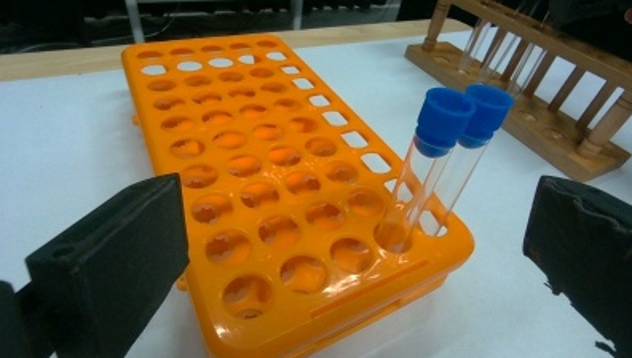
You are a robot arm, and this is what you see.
Prompt: Depth estimate for pixel x=608, y=120, please. Reply in plain English.
Response: Depth: 26.2 cm.

Prompt: I need the actual distance from pixel x=219, y=280 to pixel x=264, y=13, not the on-screen one. Reply in plain English.
Response: It's about 232.3 cm.

Prompt: From the camera's viewpoint, is pixel x=372, y=336 closer in than pixel x=219, y=280?
Response: nope

